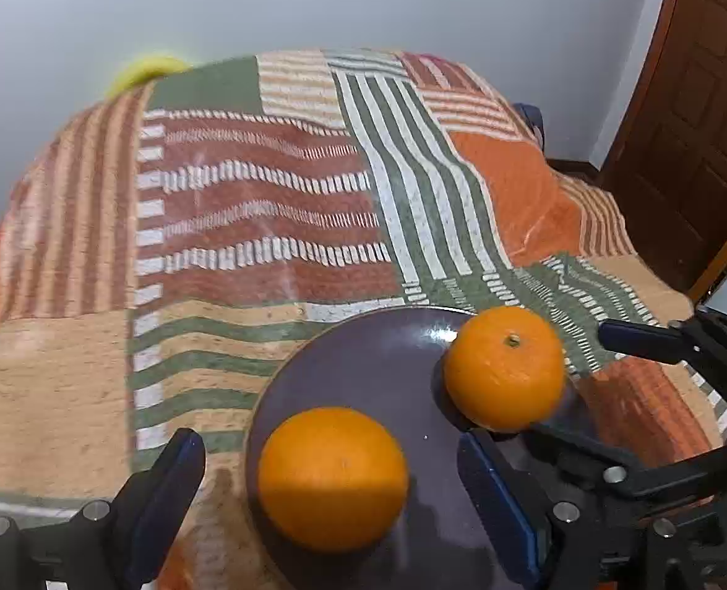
How far is the quilted bed seen at column 239, row 212 from where the picture was taken? Give it in m. Roughly is fine. Leave out the unit. -> 0.26
Say which is more distant from the camera: pixel column 136, row 206 or pixel column 430, row 497. -> pixel column 136, row 206
Depth difference? pixel column 654, row 263 vs. pixel column 279, row 563. Give it in m. Roughly is fine. Leave out the unit. -> 1.42
Find the depth of pixel column 351, row 39. Give it in m. Roughly is fine. Leave out the unit. -> 0.98
Tell me how far into the scene pixel column 307, row 531 sits, measured from the camera. Give it in m. Roughly is fine. Leave out the unit. -> 0.13
